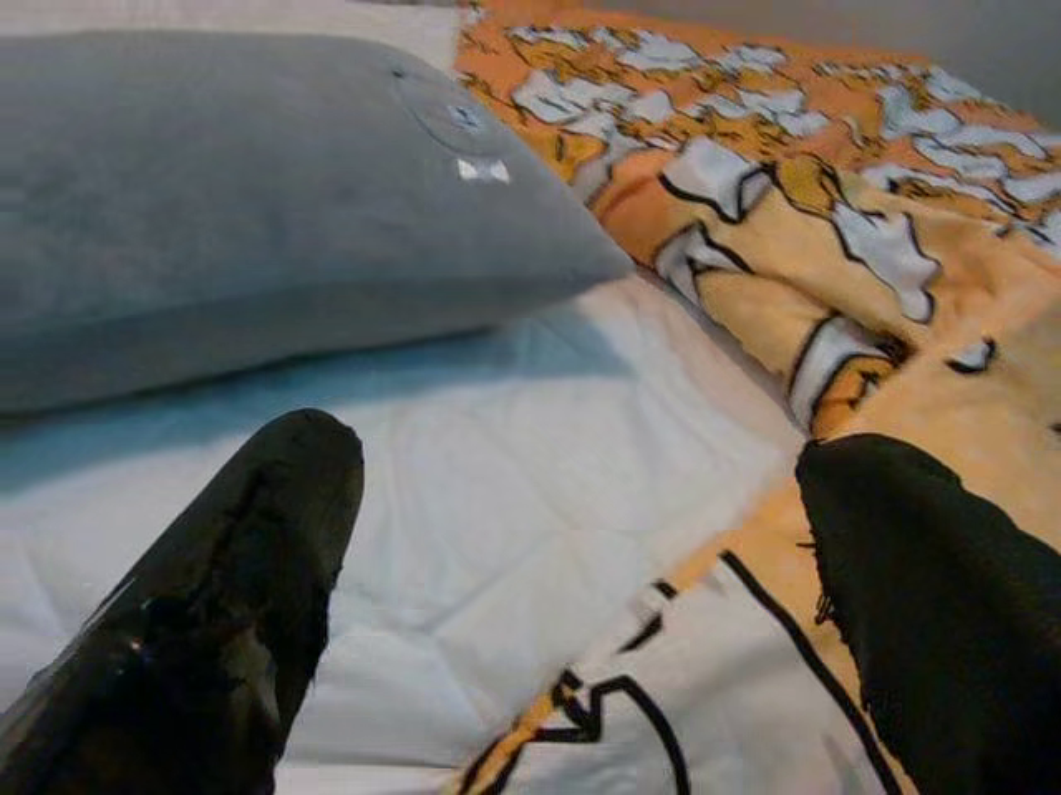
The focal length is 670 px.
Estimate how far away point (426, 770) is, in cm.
27.8
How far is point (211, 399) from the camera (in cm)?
35.1
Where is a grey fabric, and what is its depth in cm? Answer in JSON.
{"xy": [226, 202], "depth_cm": 28.6}
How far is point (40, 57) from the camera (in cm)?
29.7
